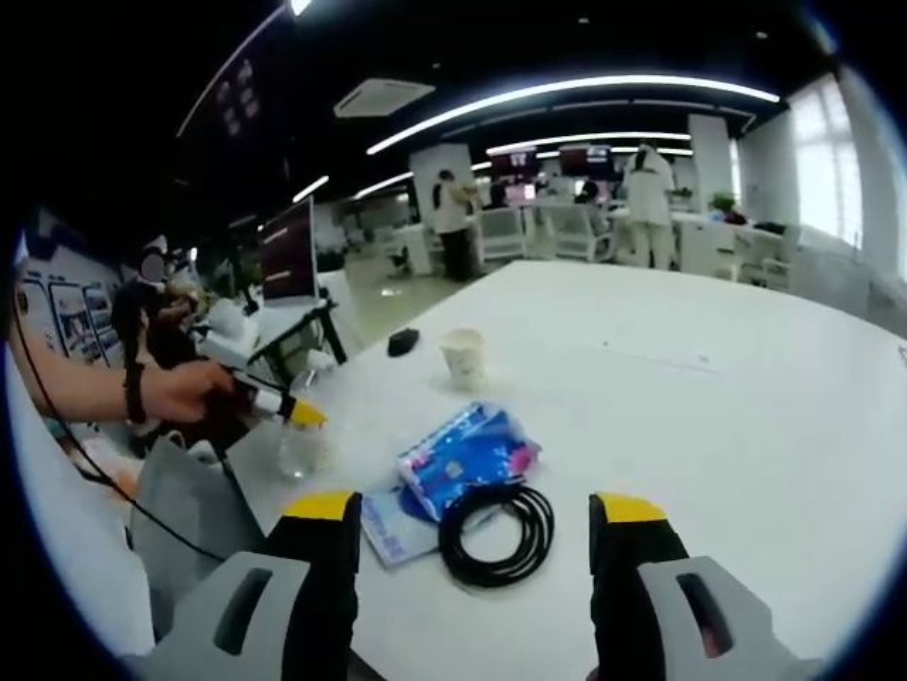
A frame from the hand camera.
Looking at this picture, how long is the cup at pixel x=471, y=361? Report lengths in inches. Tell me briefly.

The longest side of the cup at pixel x=471, y=361 is approximately 4.0 in.

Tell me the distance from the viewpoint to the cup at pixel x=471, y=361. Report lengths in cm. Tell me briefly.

The estimated depth of the cup at pixel x=471, y=361 from the camera is 46.1 cm.

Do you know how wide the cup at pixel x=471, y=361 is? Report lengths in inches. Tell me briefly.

A gripper closing on the cup at pixel x=471, y=361 needs an opening of about 2.3 in.

